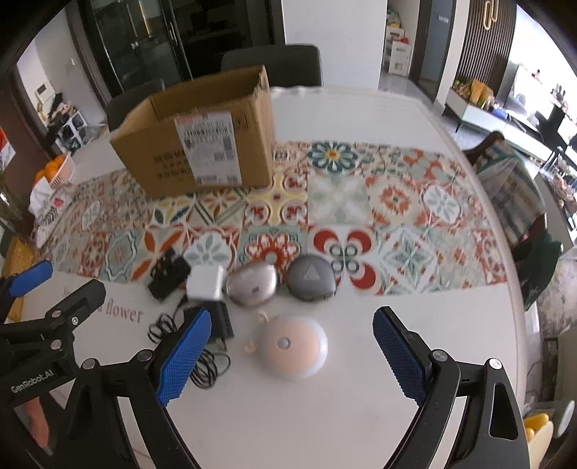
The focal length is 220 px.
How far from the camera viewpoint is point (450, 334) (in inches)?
8.52

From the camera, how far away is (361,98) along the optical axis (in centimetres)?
48.5

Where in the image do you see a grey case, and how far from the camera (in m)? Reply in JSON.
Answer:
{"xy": [309, 277], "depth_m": 0.239}

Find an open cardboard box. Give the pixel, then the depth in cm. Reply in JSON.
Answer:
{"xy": [202, 141], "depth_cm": 24.9}

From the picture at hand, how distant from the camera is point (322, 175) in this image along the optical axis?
13.61 inches

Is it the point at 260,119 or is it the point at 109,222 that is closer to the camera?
the point at 260,119

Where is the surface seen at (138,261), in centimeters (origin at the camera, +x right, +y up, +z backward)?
(-24.6, -2.1, -29.7)

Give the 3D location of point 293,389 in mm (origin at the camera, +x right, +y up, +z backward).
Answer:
(1, -155, -209)

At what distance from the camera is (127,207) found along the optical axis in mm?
356

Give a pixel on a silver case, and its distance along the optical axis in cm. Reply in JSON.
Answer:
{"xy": [252, 283], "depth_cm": 23.9}

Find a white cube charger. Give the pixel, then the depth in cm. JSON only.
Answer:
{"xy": [206, 284], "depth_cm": 24.2}

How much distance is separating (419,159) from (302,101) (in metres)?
0.33

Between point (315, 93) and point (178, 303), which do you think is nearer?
point (178, 303)

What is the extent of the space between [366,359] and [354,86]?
1.57 metres

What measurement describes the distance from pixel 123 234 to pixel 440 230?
541 mm

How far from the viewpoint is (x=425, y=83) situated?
225.3 cm

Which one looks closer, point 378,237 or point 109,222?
point 378,237

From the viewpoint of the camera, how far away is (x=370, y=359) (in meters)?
0.22

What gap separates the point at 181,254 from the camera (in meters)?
0.30

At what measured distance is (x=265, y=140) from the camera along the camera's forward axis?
0.27 metres

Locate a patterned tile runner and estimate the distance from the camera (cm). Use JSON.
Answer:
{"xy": [396, 216], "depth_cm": 30.2}

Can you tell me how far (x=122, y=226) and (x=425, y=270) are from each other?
20.30 inches
